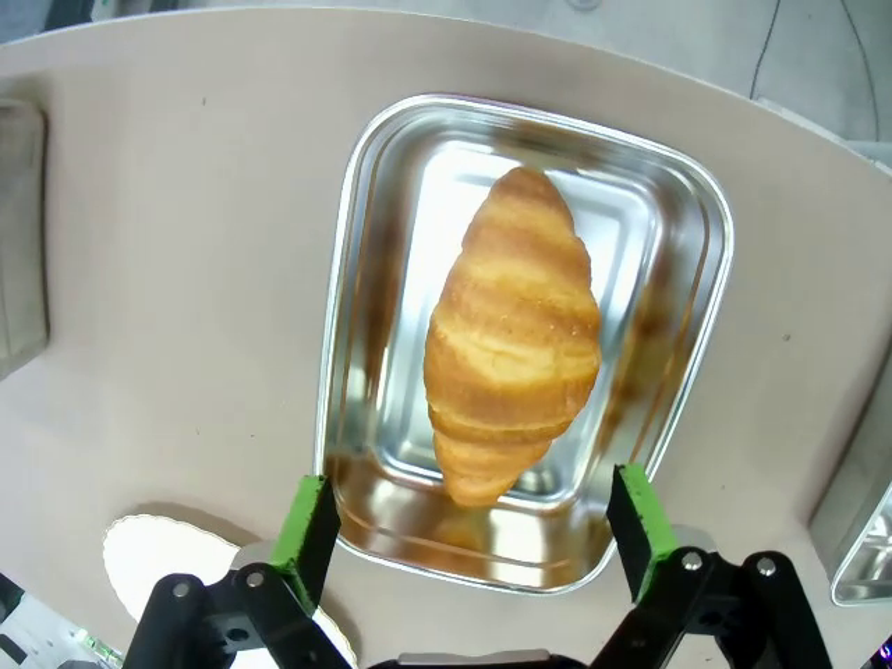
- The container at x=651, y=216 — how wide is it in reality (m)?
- 0.127 meters
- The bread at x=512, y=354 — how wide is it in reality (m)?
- 0.063 meters
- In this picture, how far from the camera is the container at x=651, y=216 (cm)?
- 18.8 centimeters
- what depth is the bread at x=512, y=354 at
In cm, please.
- 17.3 centimeters
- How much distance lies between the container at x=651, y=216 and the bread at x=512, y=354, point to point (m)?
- 0.083 meters
